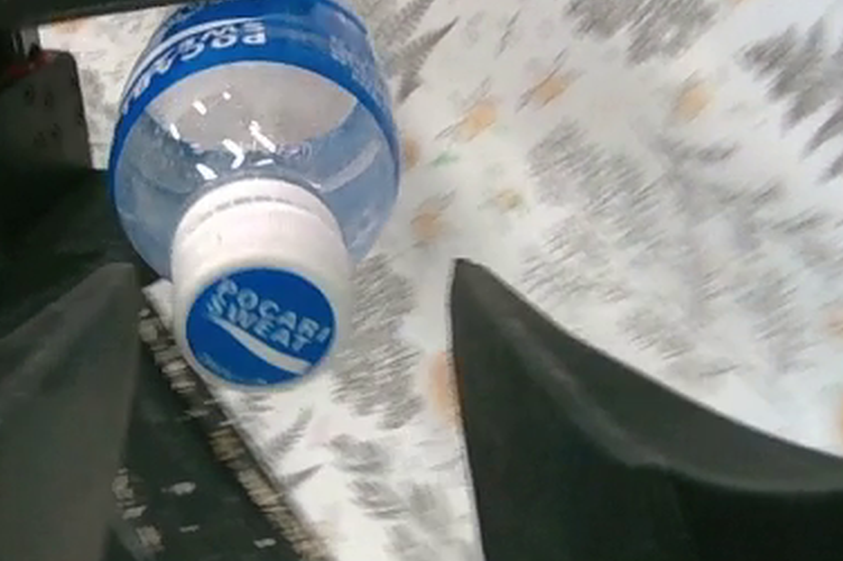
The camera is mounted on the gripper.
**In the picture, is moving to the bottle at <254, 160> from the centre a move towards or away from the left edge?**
towards

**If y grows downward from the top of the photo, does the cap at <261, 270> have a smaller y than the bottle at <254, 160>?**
no

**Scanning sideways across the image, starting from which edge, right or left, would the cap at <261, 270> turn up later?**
right

